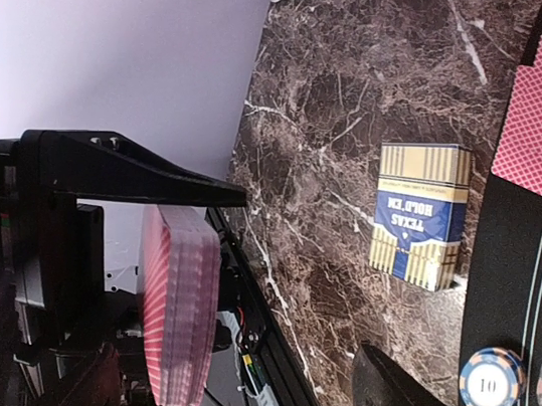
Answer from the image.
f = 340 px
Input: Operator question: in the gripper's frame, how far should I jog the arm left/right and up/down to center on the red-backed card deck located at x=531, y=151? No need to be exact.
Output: You'd move 6 inches right and 2 inches up.
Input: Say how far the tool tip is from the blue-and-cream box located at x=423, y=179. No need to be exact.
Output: approx 7 inches
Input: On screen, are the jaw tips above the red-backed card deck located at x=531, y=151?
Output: No.
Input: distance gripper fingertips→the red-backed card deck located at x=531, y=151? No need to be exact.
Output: 7 inches away.
